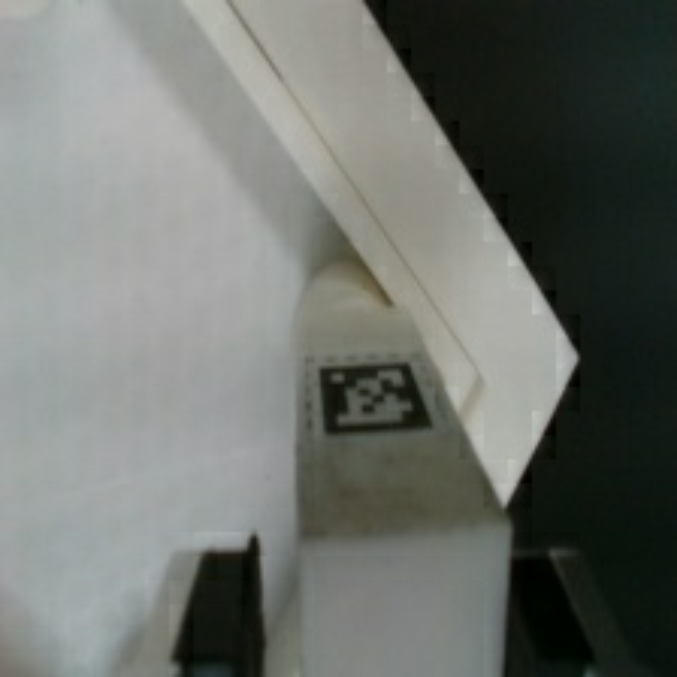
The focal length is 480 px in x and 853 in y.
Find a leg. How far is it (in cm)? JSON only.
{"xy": [379, 485], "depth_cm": 7.2}
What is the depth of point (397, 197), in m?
0.125
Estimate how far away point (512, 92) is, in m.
0.153
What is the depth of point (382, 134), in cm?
12.2
